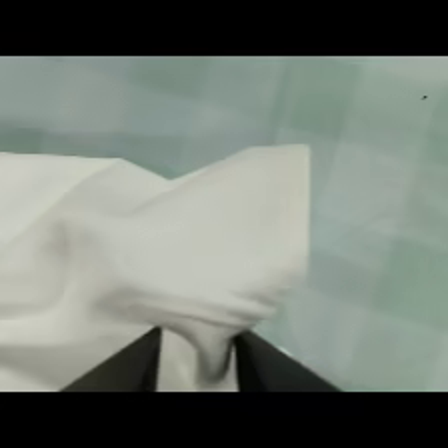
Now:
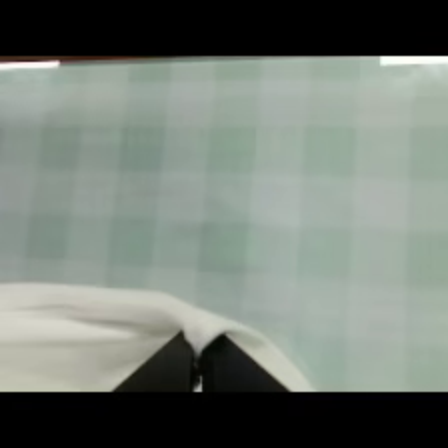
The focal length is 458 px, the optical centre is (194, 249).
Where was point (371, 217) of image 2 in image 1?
out of view
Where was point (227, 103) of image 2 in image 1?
out of view
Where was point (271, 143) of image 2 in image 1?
out of view
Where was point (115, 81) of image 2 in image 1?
out of view
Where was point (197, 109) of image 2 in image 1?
out of view
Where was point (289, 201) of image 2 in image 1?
out of view
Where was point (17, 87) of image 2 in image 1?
out of view
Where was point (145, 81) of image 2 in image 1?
out of view
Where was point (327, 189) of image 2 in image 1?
out of view
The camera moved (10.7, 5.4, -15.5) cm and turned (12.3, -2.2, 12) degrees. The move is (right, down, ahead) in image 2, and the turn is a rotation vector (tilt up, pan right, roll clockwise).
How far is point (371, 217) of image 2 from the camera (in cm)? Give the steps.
Same point in image 1: out of view, so can't triangulate
Estimated depth ≈ 35.9 cm
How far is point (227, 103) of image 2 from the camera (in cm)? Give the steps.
Same point in image 1: out of view, so can't triangulate
Estimated depth ≈ 40.7 cm
